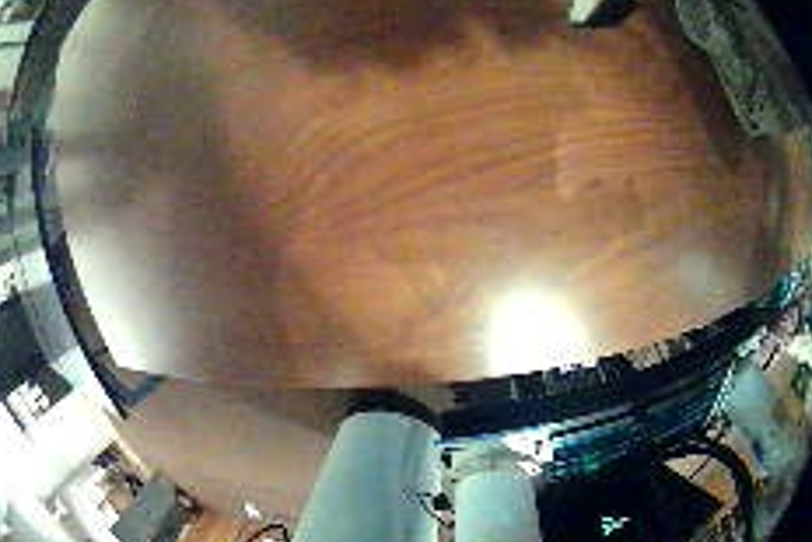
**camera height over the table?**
0.143 m

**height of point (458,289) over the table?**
0.000 m

